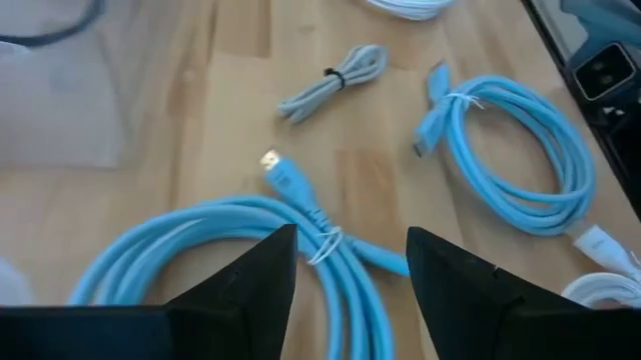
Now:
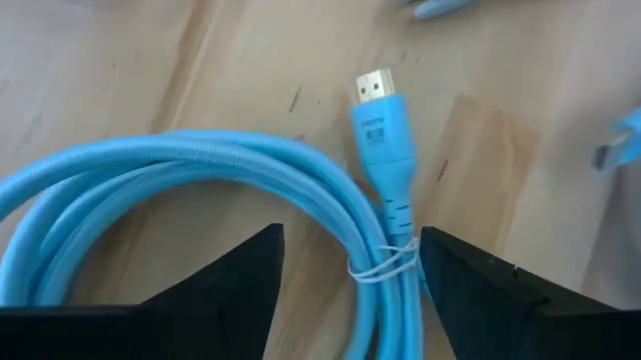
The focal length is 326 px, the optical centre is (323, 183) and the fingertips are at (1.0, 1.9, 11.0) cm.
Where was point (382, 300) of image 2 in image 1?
[334, 268]
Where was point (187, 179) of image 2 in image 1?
[198, 233]
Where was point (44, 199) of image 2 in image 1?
[116, 266]
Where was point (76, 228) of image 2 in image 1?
[139, 278]
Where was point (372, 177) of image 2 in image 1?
[294, 203]
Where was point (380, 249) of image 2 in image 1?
[318, 237]
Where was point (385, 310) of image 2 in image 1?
[340, 275]
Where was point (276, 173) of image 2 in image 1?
[253, 213]
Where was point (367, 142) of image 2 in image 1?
[282, 187]
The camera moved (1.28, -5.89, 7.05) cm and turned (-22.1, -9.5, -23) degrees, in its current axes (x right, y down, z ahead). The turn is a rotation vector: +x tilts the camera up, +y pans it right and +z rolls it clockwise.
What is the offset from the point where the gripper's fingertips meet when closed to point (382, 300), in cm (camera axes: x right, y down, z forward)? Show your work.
Same point in image 1: (334, 268)
Lens distortion: small
Without the rotation = (334, 268) rotated by (22.1, 9.5, 23) degrees = (378, 152)
Disparity in y = 152 - 300 = -148 px
Pixels from centre = 152 - 183 = -31 px
Depth = (focal length * move down - pixels from centre * move ahead) / disparity = (326 * (-5.89) - (-31) * 7.05) / (-148) = (-1920.14 - (-218.55)) / (-148) = -1701.59 / (-148) = 11.5 cm
Right of the camera = (x - centre x) * depth / focal length = (382 - 323) * 11.5 / 326 = 2.1 cm
Down from the camera = (y - centre y) * depth / focal length = (300 - 183) * 11.5 / 326 = 4.1 cm
Offset = (right, down, depth) - fingertips = (2.1, 4.1, 11.5) - (1.0, 1.9, 11.0) = (1.1, 2.2, 0.5) cm
Between the fingers? no
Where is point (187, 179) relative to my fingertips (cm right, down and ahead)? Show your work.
Same point in image 1: (198, 233)
Lens distortion: small
Without the rotation = (198, 233) rotated by (22.1, 9.5, 23) degrees = (268, 67)
Disparity in y = 67 - 179 = -112 px
Pixels from centre = 67 - 183 = -116 px
Depth = (focal length * move down - pixels from centre * move ahead) / disparity = (326 * (-5.89) - (-116) * 7.05) / (-112) = (-1920.14 - (-817.8)) / (-112) = -1102.34 / (-112) = 9.8 cm
Right of the camera = (x - centre x) * depth / focal length = (187 - 323) * 9.8 / 326 = -4.1 cm
Down from the camera = (y - centre y) * depth / focal length = (179 - 183) * 9.8 / 326 = -0.1 cm
Offset = (right, down, depth) - fingertips = (-4.1, -0.1, 9.8) - (1.0, 1.9, 11.0) = (-5.1, -2.0, -1.2) cm
Between the fingers? no
